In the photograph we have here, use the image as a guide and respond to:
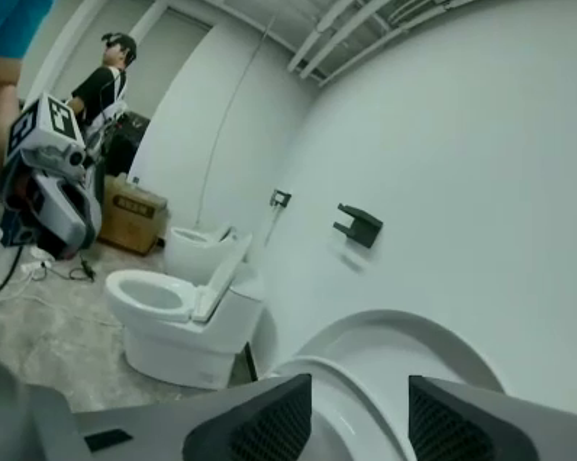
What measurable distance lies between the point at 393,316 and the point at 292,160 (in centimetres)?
217.1

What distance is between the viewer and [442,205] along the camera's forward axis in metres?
0.481

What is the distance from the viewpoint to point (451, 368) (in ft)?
0.507

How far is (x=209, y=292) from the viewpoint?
3.754 ft

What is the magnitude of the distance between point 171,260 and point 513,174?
220.9 cm

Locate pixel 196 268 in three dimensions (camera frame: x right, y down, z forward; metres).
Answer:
(-0.802, 0.307, 1.919)

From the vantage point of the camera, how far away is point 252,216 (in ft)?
9.037

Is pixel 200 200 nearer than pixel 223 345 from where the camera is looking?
No

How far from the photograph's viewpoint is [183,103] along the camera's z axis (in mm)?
2403

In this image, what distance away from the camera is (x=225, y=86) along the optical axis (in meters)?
2.453

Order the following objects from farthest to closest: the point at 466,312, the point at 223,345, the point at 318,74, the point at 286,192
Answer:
the point at 318,74
the point at 286,192
the point at 223,345
the point at 466,312

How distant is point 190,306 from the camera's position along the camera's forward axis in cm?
100.6

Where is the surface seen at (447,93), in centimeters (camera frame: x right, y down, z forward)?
(54.8, -55.9, 64.1)

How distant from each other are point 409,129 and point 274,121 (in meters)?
2.164

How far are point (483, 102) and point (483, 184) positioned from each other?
13.30 inches

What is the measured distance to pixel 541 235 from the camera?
23.3 cm

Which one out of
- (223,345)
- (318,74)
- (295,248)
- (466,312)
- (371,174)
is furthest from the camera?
(318,74)

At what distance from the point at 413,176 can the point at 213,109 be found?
2539 mm

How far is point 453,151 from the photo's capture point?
0.518m

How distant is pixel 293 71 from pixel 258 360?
9.855 ft

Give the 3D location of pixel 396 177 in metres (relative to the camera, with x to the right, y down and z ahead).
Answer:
(0.364, -0.199, 0.705)

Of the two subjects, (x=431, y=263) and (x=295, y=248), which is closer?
(x=431, y=263)

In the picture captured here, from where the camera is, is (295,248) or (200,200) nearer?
(295,248)
